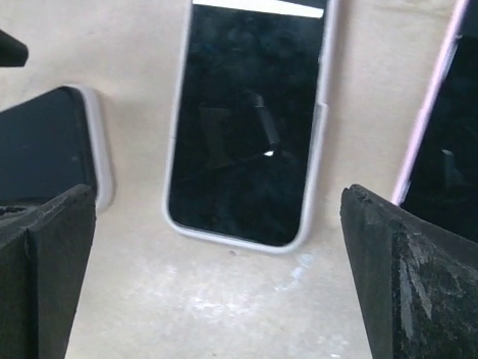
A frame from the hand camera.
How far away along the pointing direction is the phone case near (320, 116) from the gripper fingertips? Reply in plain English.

Looks like 52 millimeters.

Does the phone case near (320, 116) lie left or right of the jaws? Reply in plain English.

It's right for the phone case near (320, 116).

